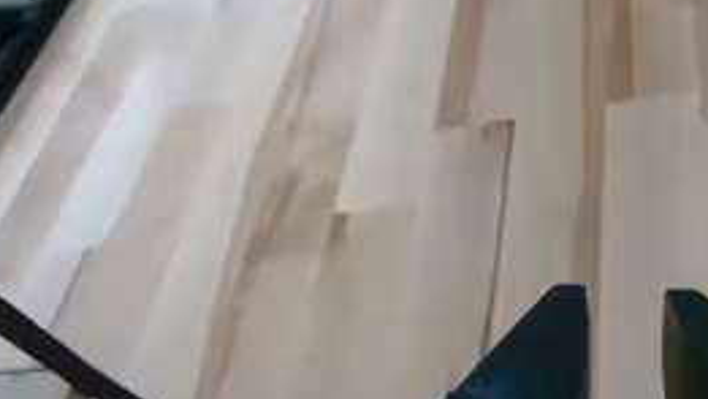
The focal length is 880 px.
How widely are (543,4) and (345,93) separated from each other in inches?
4.60

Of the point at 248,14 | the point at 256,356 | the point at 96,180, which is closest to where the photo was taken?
the point at 256,356

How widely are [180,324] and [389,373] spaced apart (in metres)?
0.117

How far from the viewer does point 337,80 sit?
0.494 m

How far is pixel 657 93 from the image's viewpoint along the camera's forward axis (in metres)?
0.384

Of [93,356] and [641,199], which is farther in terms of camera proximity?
[93,356]

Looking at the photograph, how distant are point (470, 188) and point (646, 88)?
9.4cm

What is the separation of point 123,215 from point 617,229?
27.2cm

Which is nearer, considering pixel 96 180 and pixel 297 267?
pixel 297 267

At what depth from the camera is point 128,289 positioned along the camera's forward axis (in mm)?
463

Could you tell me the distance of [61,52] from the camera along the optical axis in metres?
0.647

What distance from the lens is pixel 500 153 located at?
0.405 meters

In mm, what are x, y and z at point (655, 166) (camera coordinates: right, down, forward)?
(128, -14, 360)

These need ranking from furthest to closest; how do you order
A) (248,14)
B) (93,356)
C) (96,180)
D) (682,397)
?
(248,14) → (96,180) → (93,356) → (682,397)

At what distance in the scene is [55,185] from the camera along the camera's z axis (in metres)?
0.547

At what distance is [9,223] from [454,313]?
29.4cm

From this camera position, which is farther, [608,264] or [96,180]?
[96,180]

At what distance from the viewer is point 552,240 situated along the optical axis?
1.188 feet

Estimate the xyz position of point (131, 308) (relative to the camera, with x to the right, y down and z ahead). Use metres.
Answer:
(-0.102, 0.051, 0.453)

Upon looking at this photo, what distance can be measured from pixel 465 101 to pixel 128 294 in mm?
188

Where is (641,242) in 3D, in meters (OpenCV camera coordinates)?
(0.115, 0.018, 0.340)

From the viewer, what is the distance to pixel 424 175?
0.419 meters

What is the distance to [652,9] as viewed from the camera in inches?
16.51
